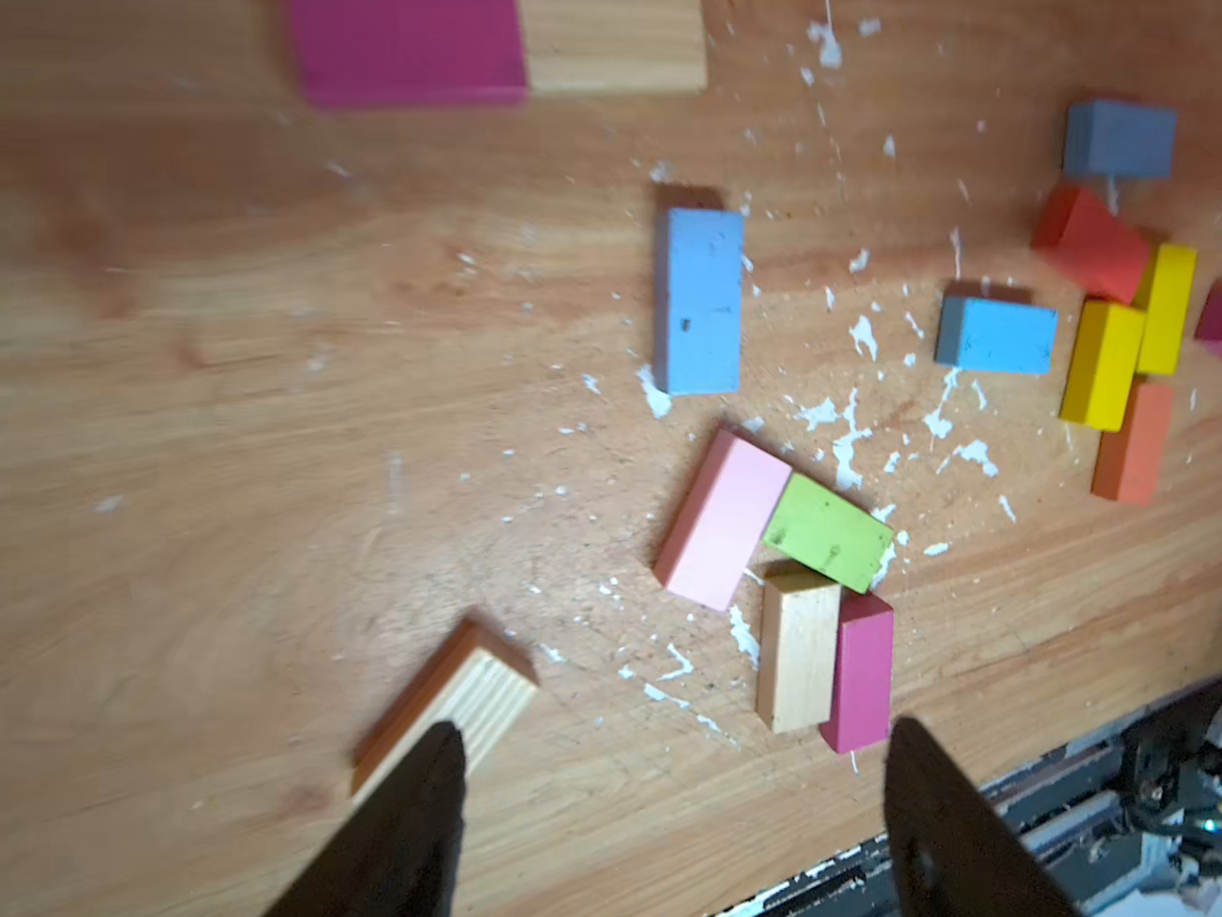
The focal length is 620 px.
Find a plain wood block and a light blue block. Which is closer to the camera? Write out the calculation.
Plain wood block: pixel (609, 35), depth ~ 19.4 cm
Light blue block: pixel (698, 303), depth ~ 21.9 cm
Depths: 19.4 < 21.9
Closer: plain wood block
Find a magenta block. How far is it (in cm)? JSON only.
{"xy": [404, 39], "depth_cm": 17.3}
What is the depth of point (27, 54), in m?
0.153
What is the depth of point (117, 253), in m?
0.166
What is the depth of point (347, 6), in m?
0.167
